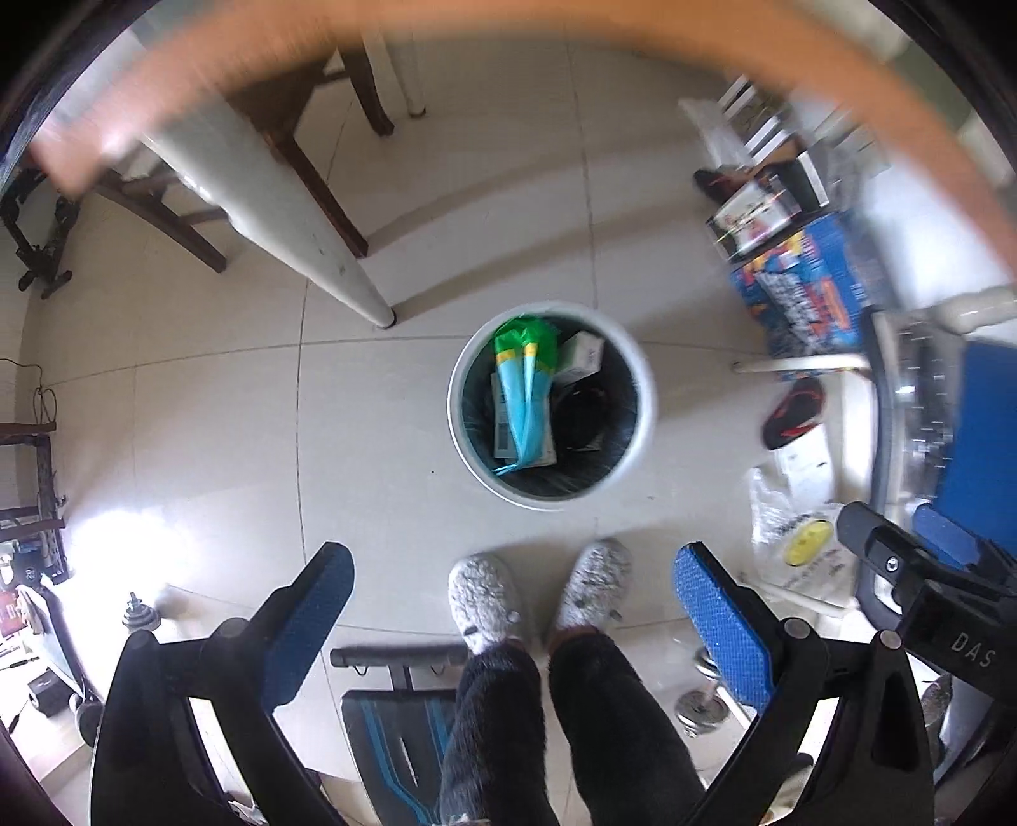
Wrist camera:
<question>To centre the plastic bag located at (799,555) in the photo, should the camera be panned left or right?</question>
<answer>Right</answer>
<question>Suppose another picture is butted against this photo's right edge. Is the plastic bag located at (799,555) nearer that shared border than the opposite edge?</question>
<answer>Yes</answer>
